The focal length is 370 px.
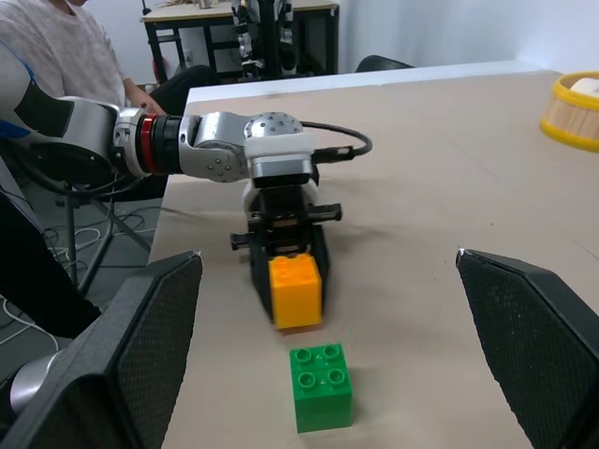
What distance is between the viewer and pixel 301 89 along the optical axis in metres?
0.78

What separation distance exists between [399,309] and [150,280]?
23.3 centimetres

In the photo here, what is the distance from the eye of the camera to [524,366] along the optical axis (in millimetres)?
74

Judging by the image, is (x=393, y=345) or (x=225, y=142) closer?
(x=393, y=345)

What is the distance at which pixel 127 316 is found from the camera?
0.07m

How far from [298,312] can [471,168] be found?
322 millimetres

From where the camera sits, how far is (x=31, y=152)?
314mm

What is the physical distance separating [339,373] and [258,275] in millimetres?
101

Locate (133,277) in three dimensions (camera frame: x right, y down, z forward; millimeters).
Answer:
(-33, 11, 75)

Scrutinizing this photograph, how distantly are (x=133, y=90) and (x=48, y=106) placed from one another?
3.423ft

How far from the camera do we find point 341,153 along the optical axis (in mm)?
330

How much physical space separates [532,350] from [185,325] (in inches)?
2.85

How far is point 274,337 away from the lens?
259 millimetres

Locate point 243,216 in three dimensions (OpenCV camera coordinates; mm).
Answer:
(-55, -8, 388)

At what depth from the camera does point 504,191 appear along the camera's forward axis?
410 mm

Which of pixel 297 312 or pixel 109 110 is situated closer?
pixel 297 312

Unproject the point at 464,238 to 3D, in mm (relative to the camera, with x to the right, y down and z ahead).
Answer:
(155, 13, 343)

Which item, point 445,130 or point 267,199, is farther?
point 445,130

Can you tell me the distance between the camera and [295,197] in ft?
0.96

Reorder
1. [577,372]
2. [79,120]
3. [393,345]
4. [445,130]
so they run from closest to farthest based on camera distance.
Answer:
1. [577,372]
2. [393,345]
3. [79,120]
4. [445,130]

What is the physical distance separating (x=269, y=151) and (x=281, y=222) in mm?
57

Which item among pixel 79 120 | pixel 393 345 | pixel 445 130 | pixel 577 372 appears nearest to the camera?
pixel 577 372

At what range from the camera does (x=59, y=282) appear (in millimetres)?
909
